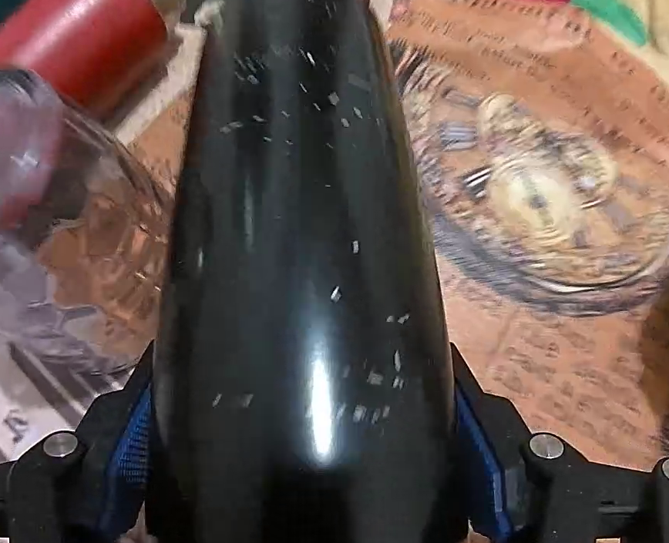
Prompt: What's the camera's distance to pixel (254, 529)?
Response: Roughly 2.5 in from the viewpoint.

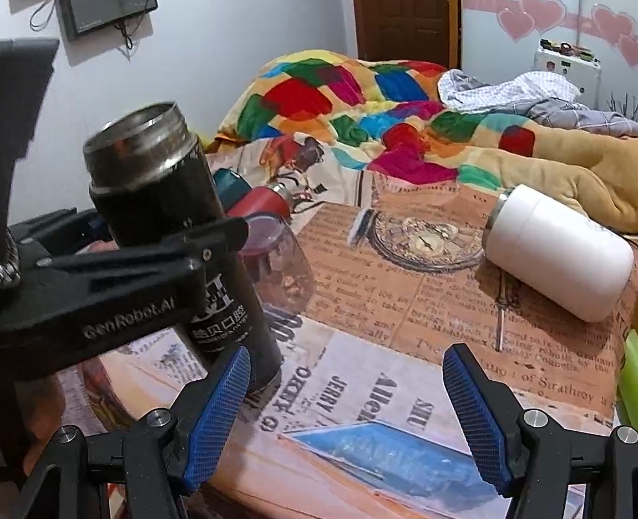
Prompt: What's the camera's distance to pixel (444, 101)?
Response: Roughly 34.0 in from the viewpoint.

